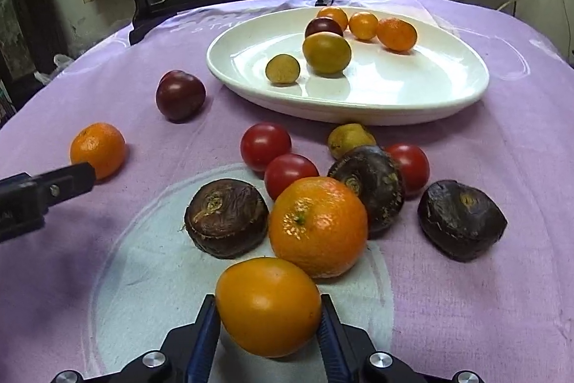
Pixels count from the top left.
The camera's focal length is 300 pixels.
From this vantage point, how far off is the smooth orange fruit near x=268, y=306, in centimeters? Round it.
Approximately 10cm.
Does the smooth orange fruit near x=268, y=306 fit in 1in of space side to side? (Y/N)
N.
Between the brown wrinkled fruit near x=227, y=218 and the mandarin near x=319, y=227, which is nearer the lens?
The mandarin.
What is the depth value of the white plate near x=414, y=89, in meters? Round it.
Approximately 0.21m.
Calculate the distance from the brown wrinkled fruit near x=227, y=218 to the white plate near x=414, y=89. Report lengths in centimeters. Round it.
Approximately 19cm.
